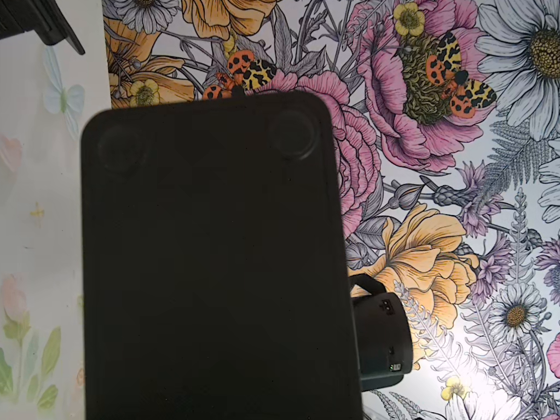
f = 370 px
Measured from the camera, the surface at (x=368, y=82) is 29.2 inches away.
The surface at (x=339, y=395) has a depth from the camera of 3.5 inches.
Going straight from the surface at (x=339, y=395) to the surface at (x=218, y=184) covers 2.3 inches.
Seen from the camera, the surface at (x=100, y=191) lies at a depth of 3.7 inches.
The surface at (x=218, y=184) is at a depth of 3.8 inches.
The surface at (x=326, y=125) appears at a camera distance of 4.0 inches.
